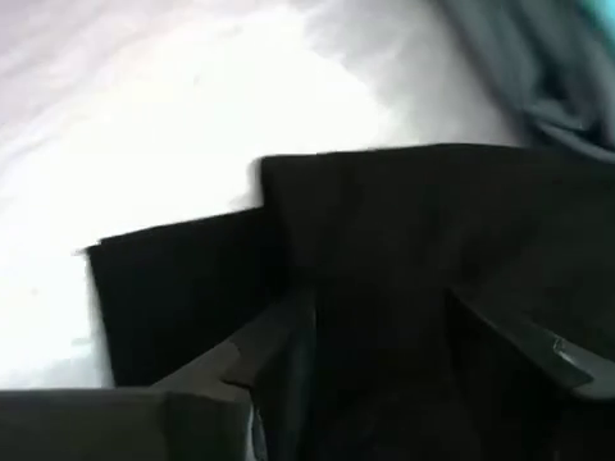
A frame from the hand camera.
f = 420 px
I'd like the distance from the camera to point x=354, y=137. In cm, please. 15.5
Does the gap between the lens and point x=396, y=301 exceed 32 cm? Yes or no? no
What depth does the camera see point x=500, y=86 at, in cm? 17.6
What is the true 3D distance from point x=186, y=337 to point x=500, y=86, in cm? 16.1
